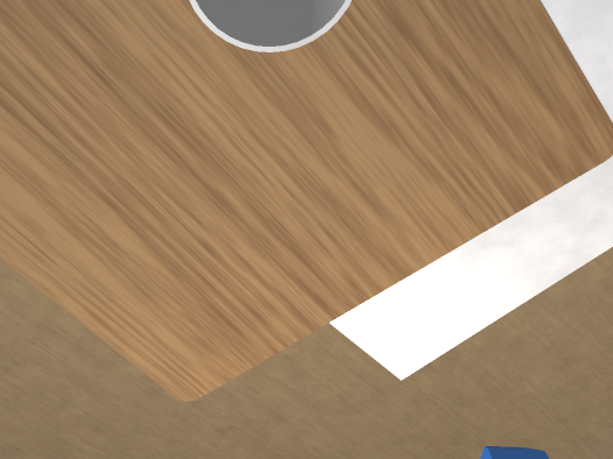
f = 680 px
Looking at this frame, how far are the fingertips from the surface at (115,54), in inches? About 16.1 inches
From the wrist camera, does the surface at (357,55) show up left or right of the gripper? Right
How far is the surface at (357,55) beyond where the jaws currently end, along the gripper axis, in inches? About 15.5 inches
